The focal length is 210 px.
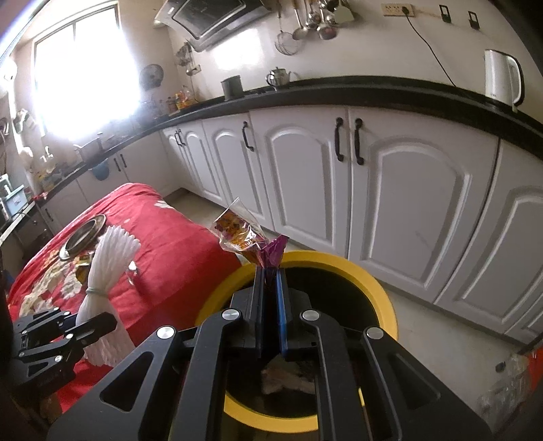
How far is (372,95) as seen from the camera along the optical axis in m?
0.37

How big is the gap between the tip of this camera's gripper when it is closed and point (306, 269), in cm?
21.9

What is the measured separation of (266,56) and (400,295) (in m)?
1.54

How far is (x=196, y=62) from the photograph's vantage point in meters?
1.51

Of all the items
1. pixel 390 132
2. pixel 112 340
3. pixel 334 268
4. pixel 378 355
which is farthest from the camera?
pixel 390 132

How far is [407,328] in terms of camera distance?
0.57 m

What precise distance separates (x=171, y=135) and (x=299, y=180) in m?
1.16

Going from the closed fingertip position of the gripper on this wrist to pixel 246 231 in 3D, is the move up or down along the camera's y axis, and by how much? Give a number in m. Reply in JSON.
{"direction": "up", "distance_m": 0.030}

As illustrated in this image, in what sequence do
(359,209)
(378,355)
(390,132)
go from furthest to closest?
(359,209), (390,132), (378,355)

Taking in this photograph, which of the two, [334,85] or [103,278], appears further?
[334,85]

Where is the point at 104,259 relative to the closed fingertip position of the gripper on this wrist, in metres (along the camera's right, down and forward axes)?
(-0.147, -0.004, 0.010)

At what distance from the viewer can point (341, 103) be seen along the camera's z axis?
445mm

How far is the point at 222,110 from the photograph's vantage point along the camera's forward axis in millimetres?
784

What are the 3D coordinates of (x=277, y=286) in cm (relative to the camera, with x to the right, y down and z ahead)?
(0.4, 3.4, 10.7)

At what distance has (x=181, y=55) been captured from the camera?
5.050ft

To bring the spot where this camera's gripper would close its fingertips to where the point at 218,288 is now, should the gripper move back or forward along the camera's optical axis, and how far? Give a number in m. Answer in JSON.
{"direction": "forward", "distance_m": 0.176}

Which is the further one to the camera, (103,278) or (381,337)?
(103,278)

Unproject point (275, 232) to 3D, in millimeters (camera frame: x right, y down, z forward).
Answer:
(27, 48, 1088)

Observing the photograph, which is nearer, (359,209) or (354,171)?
(354,171)

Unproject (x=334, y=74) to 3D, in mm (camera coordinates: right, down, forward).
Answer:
(348, -796, 869)

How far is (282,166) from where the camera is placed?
2.478ft

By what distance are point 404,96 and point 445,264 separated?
480mm

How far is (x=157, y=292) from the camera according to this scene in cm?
25.0

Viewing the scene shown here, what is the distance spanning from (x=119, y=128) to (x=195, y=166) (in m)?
1.19

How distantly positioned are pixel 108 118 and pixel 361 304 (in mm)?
2451

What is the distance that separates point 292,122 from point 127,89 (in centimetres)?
210.5

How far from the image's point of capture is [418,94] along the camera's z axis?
28.5 cm
